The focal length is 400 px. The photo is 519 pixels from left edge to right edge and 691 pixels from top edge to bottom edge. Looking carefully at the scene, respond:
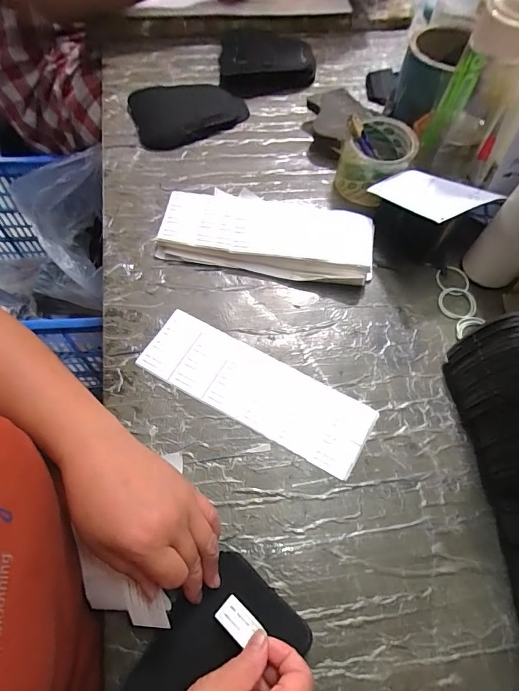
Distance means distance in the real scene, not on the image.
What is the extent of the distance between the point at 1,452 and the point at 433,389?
1.341 feet

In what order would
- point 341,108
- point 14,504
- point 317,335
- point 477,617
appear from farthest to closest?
point 341,108
point 317,335
point 477,617
point 14,504

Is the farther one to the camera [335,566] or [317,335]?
[317,335]

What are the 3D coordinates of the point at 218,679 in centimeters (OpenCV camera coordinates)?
(-2.7, 22.1, 23.9)

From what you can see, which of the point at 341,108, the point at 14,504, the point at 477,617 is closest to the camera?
the point at 14,504

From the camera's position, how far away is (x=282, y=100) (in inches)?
26.37

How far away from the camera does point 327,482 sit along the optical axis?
0.382 m

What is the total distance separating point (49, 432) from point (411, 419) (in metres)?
0.346

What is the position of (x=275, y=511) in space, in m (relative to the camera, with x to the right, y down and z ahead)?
(0.016, 0.160, 0.366)

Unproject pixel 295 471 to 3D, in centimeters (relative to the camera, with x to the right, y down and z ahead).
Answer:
(3.6, 12.8, 38.6)

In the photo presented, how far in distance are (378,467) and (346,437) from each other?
43mm

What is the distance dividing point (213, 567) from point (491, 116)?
1.947ft

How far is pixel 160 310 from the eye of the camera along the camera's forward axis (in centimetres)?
46.6

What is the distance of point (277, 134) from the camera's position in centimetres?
63.8

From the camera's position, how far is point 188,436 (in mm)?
395

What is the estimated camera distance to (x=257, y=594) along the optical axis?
0.316 meters

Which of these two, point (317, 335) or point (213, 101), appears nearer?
point (317, 335)

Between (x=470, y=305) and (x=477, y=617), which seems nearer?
(x=477, y=617)

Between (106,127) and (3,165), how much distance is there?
360 millimetres

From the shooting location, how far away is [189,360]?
0.436m

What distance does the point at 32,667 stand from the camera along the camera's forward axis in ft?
0.716

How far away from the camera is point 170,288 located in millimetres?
482

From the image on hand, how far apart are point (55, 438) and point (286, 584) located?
0.760ft
